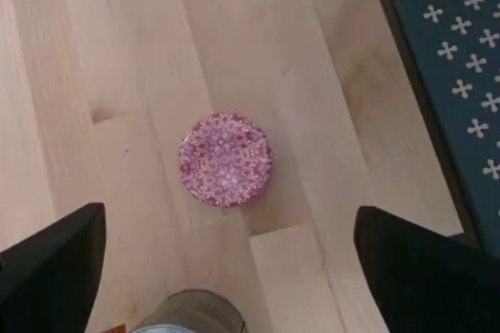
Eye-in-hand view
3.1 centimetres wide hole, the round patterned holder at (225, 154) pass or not no
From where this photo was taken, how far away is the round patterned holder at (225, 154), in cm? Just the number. 27.3
